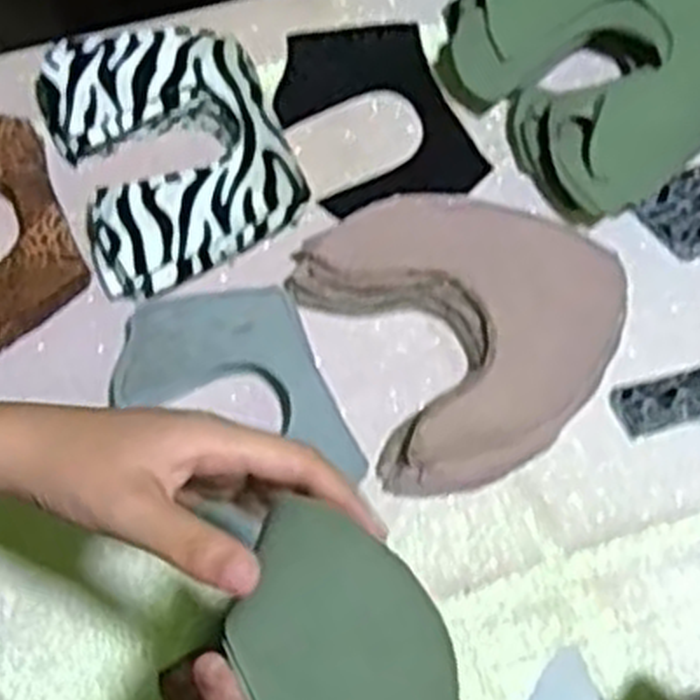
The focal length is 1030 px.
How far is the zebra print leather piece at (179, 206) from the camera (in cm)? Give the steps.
Edge pixels: (124, 28), (211, 271)
True size ≈ 16.0 cm
Size in the image = √((211 − 124)² + (271 − 28)²) = 258 px
Depth = focal length × true size ÷ size in the image = 1030 × 16.0 ÷ 258 = 63.9 cm
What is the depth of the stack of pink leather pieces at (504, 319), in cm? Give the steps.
Edge pixels: (285, 285), (627, 285)
True size ≈ 20.5 cm
Size in the image = 627 − 285 = 342 px
Depth = focal length × true size ÷ size in the image = 1030 × 20.5 ÷ 342 = 61.7 cm
